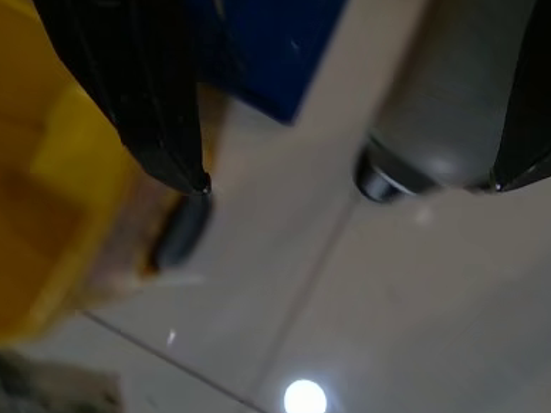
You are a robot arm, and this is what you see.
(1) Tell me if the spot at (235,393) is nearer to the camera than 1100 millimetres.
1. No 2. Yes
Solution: 2.
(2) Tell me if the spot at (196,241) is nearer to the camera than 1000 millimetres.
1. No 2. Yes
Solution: 2.
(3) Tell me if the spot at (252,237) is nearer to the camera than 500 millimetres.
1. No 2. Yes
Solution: 1.
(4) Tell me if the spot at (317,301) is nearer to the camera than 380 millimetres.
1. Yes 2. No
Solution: 2.
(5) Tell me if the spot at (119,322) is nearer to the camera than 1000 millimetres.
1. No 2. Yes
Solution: 2.
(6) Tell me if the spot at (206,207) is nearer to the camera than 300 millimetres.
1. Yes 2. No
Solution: 2.
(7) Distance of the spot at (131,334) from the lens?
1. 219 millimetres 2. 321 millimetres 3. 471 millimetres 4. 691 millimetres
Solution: 4.
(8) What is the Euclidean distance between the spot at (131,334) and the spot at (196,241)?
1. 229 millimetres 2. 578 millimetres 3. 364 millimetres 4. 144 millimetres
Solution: 4.
